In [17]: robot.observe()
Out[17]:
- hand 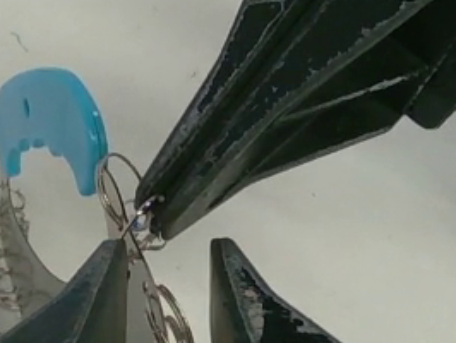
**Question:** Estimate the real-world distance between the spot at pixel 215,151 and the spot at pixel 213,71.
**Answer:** It's about 0.7 inches.

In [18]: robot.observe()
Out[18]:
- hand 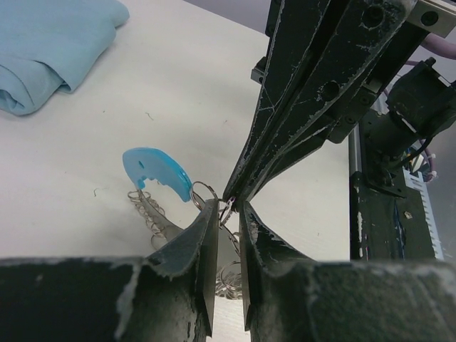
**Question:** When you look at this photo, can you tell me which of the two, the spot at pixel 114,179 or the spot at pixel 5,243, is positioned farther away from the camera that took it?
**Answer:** Probably the spot at pixel 114,179.

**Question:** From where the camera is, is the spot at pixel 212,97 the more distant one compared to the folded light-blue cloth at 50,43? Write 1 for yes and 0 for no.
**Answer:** 1

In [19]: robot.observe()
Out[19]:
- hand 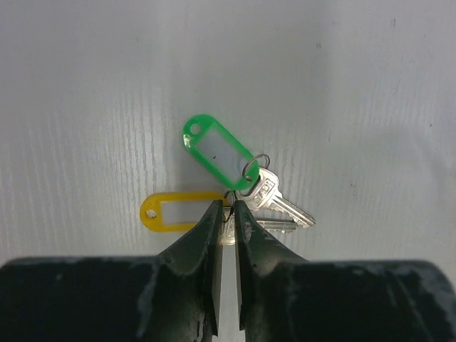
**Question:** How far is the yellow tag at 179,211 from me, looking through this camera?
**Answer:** It's 6.1 inches away.

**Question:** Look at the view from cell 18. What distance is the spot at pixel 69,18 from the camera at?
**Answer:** Looks like 15.1 inches.

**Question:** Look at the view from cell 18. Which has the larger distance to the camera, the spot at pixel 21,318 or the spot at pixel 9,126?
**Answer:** It's the spot at pixel 9,126.

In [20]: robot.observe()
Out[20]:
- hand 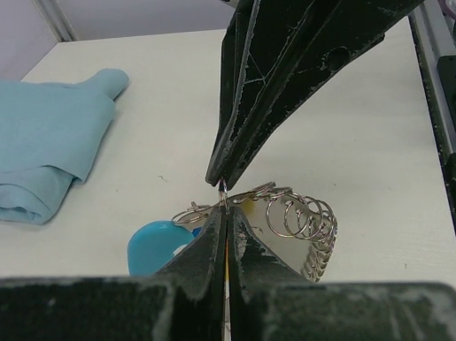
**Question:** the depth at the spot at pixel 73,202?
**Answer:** About 16.6 inches from the camera.

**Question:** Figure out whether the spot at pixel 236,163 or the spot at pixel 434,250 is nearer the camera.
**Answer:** The spot at pixel 236,163 sits closer.

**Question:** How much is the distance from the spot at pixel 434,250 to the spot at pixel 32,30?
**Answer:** Looks like 31.8 inches.

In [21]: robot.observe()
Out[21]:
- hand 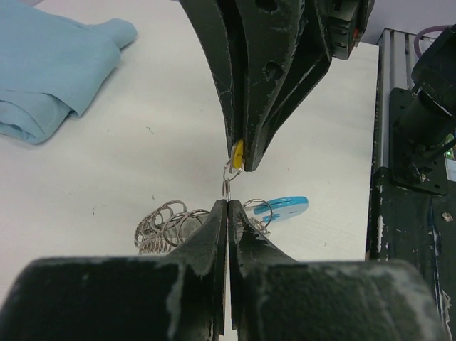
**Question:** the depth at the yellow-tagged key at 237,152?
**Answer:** About 6.2 inches from the camera.

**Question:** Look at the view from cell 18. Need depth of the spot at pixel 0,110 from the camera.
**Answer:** It's about 12.8 inches away.

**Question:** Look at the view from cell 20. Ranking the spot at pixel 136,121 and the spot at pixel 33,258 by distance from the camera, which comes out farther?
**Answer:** The spot at pixel 136,121 is farther.

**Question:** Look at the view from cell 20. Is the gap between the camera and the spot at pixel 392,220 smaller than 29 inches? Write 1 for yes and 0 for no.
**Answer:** 1

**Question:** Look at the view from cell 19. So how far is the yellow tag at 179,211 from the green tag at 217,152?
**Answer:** It's about 1.5 inches.

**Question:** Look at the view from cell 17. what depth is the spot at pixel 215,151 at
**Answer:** 5.9 inches, roughly.

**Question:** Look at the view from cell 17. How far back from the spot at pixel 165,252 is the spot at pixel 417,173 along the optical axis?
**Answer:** Depth difference is 4.5 inches.

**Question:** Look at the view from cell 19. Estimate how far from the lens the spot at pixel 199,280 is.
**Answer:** That's 2.2 inches.

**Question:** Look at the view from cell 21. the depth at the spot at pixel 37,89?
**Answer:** Approximately 14.6 inches.

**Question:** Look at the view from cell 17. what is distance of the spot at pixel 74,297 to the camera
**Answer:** Looks like 4.1 inches.

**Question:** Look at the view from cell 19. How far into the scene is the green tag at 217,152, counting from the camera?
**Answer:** Close to 5.9 inches.

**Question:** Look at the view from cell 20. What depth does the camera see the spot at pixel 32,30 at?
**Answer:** Estimated at 28.2 inches.

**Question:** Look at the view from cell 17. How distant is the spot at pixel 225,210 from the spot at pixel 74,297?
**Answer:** The distance is about 10.7 inches.

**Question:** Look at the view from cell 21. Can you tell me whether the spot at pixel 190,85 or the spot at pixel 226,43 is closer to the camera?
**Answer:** The spot at pixel 226,43 is nearer.

